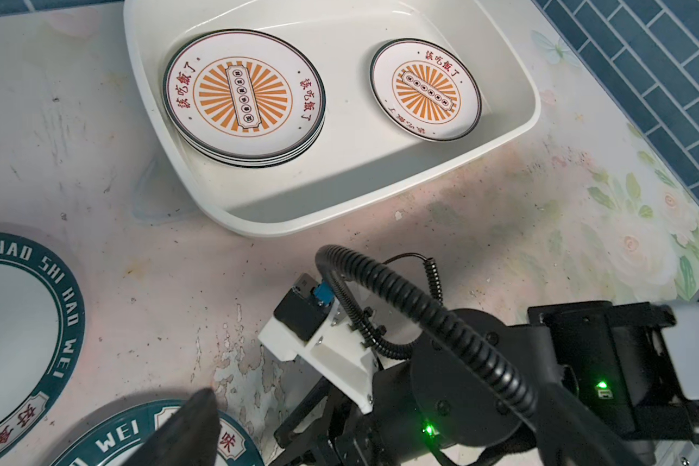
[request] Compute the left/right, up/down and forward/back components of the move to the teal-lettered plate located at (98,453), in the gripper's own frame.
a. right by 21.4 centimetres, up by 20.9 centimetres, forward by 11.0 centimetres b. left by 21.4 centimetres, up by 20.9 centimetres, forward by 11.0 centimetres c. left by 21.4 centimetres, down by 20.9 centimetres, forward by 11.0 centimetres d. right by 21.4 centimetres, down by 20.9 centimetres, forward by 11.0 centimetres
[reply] c.
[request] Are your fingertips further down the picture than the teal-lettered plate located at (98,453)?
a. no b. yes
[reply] a.
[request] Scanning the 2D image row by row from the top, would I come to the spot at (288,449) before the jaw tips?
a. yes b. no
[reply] b.
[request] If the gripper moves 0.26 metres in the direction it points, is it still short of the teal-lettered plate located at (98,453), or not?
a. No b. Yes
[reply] a.
